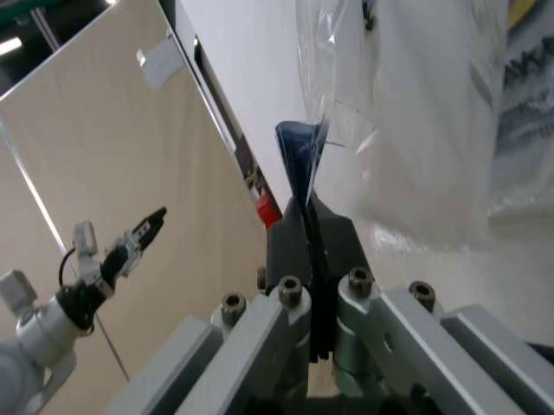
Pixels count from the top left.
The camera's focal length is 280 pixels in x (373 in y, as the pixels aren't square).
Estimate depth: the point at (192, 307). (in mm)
2143 millimetres.
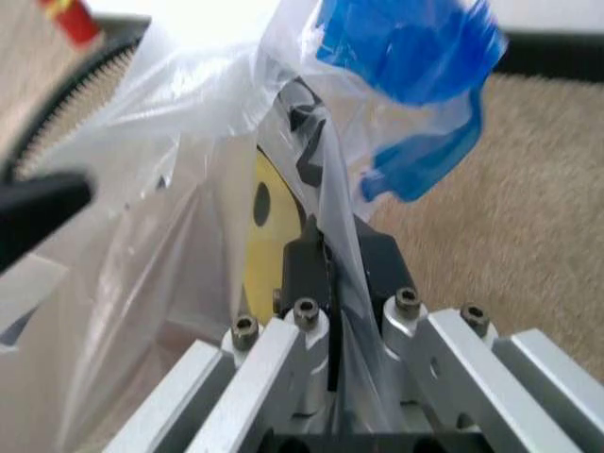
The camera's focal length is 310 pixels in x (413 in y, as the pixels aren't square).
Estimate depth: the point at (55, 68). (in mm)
847 millimetres.
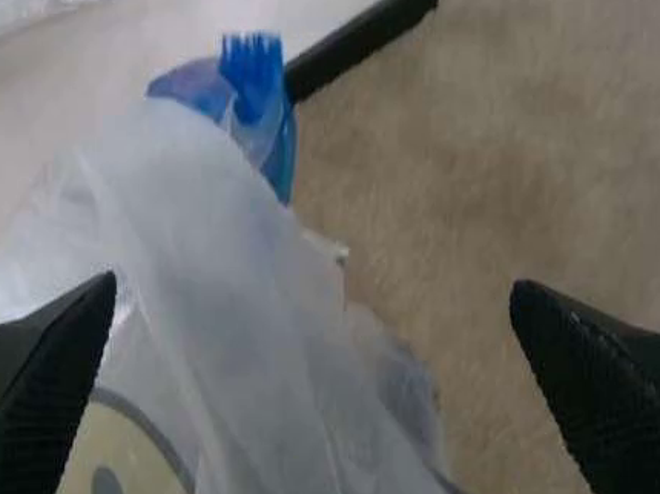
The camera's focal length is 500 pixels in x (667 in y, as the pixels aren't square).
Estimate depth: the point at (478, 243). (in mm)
536 millimetres.
